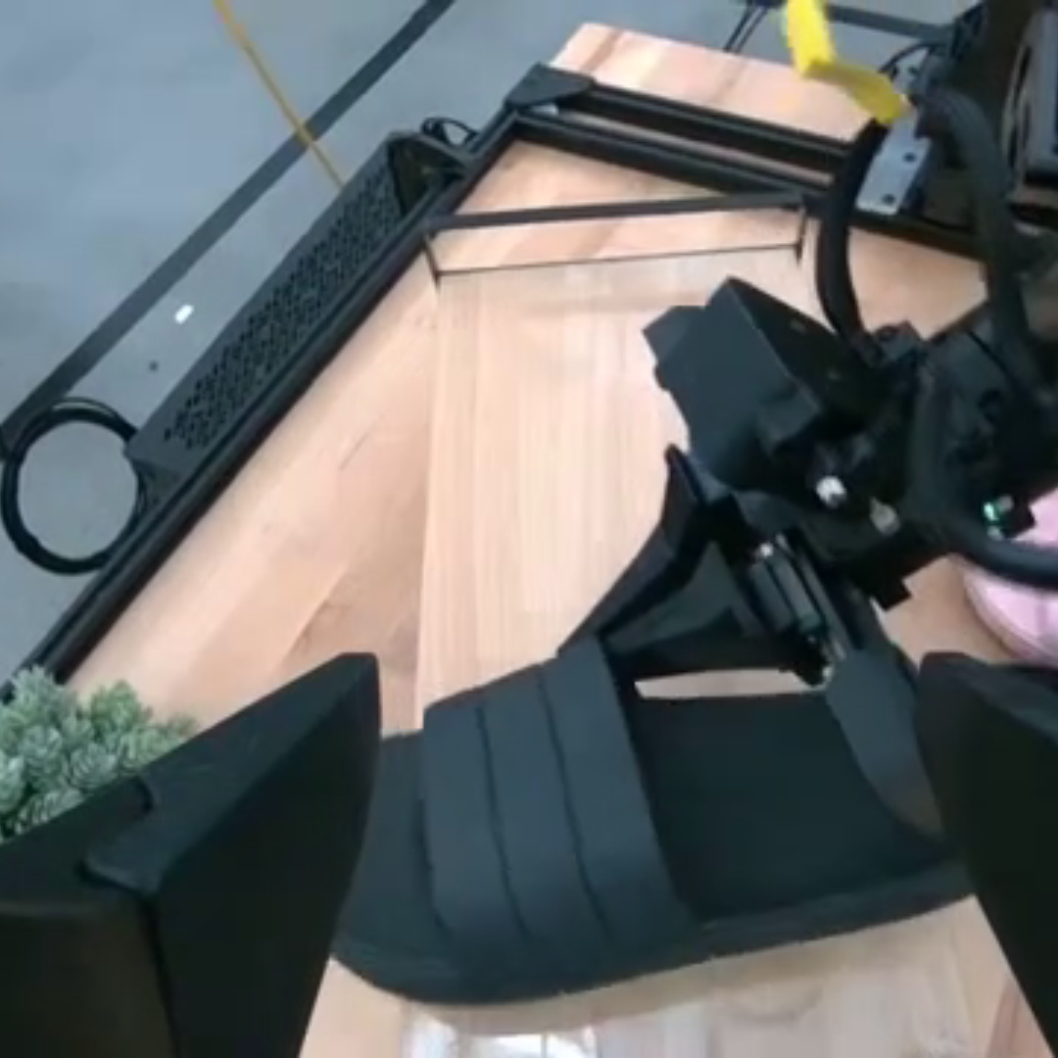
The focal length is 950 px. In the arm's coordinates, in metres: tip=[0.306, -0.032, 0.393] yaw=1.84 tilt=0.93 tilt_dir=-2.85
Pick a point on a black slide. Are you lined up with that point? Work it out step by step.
Black slide: at (627, 836)
Going straight down, the gripper lands at: (625, 1042)
Gap right in the picture: about 0.000 m
Gap up in the picture: about 0.040 m
Picture right, in the arm's axes = (cos(yaw), sin(yaw)) = (cos(1.84), sin(1.84)) = (-0.266, 0.964)
Picture up, in the arm's axes = (-sin(yaw), cos(yaw)) = (-0.964, -0.266)
Move = gap right * picture right + gap up * picture up = 0.000 * (-0.266, 0.964) + 0.040 * (-0.964, -0.266) = (-0.039, -0.011) m
New position = tip + move = (0.306, -0.032) + (-0.039, -0.011) = (0.267, -0.043) m
Length of the move = sqrt((-0.039)^2 + (-0.011)^2) = 0.041 m
Lined up (within 0.02 m)? 0.041 >= 0.02, so no
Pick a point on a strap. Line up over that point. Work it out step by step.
Strap: at (553, 891)
Going straight down, the gripper lands at: (625, 1042)
Gap right in the picture: about -0.023 m
Gap up in the picture: about 0.026 m
Picture right, in the arm's axes = (cos(yaw), sin(yaw)) = (cos(1.84), sin(1.84)) = (-0.266, 0.964)
Picture up, in the arm's axes = (-sin(yaw), cos(yaw)) = (-0.964, -0.266)
Move = gap right * picture right + gap up * picture up = -0.023 * (-0.266, 0.964) + 0.026 * (-0.964, -0.266) = (-0.019, -0.029) m
New position = tip + move = (0.306, -0.032) + (-0.019, -0.029) = (0.287, -0.061) m
Length of the move = sqrt((-0.019)^2 + (-0.029)^2) = 0.035 m
Lined up before the move (within 0.02 m)? 0.035 >= 0.02, so no
